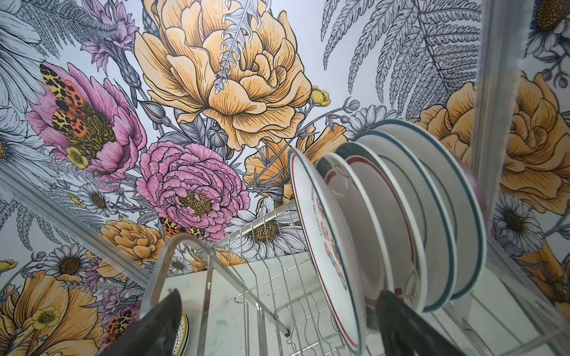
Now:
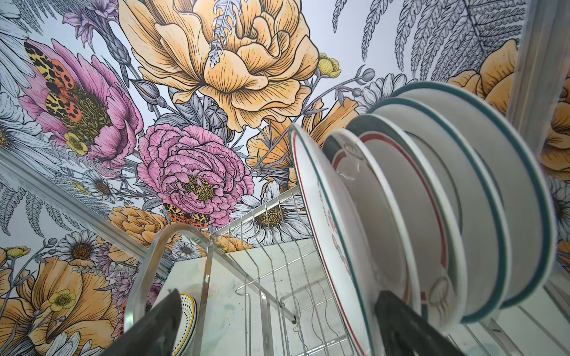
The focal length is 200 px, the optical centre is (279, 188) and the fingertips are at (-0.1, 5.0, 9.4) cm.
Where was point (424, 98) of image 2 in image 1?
[395, 133]
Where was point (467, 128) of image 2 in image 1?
[426, 155]
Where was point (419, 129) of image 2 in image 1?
[392, 155]
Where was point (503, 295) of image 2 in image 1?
[452, 287]
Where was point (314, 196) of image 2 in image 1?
[309, 210]
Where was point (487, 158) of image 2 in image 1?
[441, 178]
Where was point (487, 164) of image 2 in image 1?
[443, 185]
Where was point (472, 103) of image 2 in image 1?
[428, 139]
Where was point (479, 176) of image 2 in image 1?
[433, 194]
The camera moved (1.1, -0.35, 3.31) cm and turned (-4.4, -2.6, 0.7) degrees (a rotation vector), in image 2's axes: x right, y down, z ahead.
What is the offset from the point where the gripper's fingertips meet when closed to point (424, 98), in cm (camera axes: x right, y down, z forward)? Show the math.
In image 1: (395, 133)
Lens distortion: small, but non-square pixels can throw off triangulation
Depth ≈ 14.4 cm
Right of the camera ≈ 10.5 cm
Down from the camera ≈ -6.1 cm
From the fingertips = (right, down, depth) - fingertips = (10.5, -6.1, 14.4) - (-0.1, 5.0, 9.4) = (10.6, -11.1, 5.0) cm
Is that point where the fingertips would close? no
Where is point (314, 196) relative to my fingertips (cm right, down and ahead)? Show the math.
In image 1: (309, 210)
Lens distortion: small
Without the rotation = (309, 210) rotated by (4.4, 2.6, -0.7) degrees = (318, 194)
Disparity in x = 318 - 314 = 4 px, too small to triangulate
Depth ≈ 25.1 cm
Right of the camera = (x - centre x) × depth / focal length = (314 - 279) × 25.1 / 200 = 4.4 cm
Down from the camera = (y - centre y) × depth / focal length = (196 - 188) × 25.1 / 200 = 1.0 cm
From the fingertips = (right, down, depth) - fingertips = (4.4, 1.0, 25.1) - (-0.1, 5.0, 9.4) = (4.5, -4.0, 15.7) cm
Is that point where the fingertips would close? no
